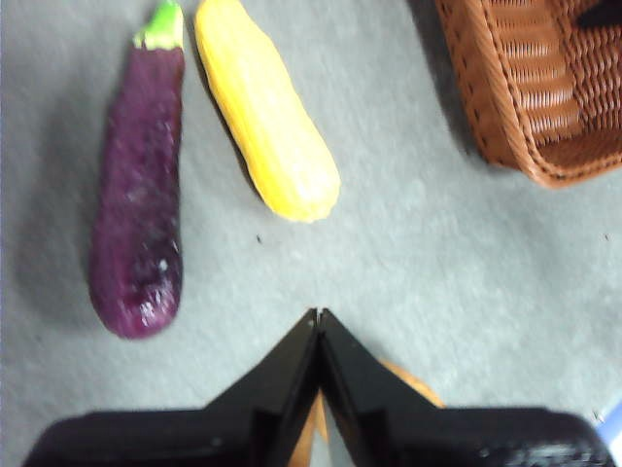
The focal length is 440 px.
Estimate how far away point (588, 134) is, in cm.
39.8
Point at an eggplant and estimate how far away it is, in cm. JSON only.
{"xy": [138, 195], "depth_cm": 20.5}
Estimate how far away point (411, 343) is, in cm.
29.8
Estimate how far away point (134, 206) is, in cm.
20.3
